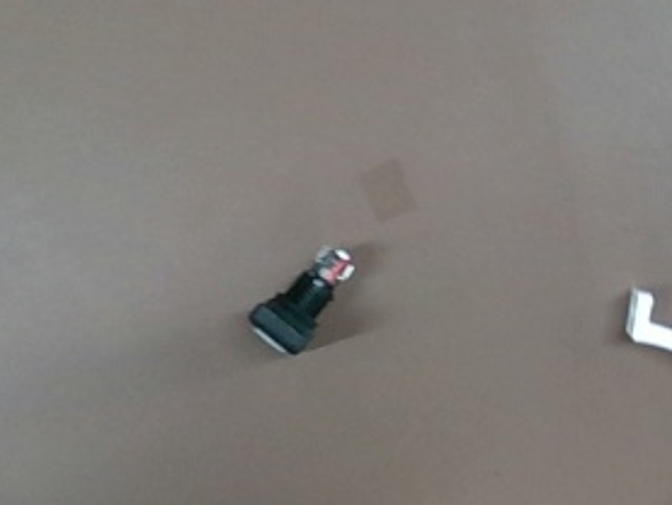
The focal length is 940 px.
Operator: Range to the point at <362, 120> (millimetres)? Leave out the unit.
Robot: 527
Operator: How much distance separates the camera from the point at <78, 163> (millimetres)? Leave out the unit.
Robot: 552
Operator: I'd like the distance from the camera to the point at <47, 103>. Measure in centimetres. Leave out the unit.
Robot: 55.1
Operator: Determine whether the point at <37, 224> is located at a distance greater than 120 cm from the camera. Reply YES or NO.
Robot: NO.
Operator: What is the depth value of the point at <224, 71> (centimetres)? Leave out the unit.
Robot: 53.5
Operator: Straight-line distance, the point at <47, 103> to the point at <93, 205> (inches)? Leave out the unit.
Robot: 2.4
